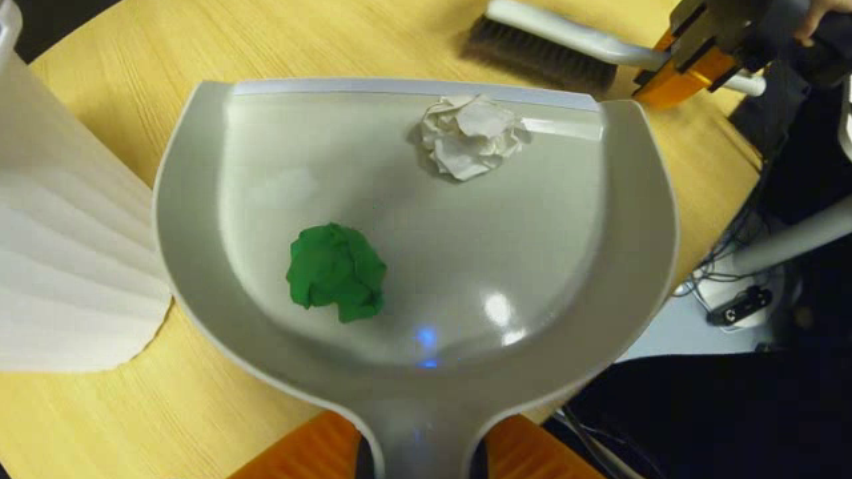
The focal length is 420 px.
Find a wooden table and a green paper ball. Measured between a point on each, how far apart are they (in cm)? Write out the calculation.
Wooden table: pixel (309, 7), depth ~ 34.4 cm
Green paper ball: pixel (337, 270), depth ~ 15.1 cm
Difference across the image ~ 26.2 cm
Depth difference = 34.4 - 15.1 = 19.3 cm
Straight-line distance = sqrt(difference across the image**2 + depth difference**2) = sqrt(26.2**2 + 19.3**2) = 32.5 cm
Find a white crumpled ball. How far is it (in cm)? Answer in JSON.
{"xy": [470, 136], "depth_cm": 16.3}
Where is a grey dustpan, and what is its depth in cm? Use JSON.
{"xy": [575, 273], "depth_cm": 15.6}
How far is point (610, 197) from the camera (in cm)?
16.4
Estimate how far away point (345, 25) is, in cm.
33.7
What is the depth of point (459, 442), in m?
0.098
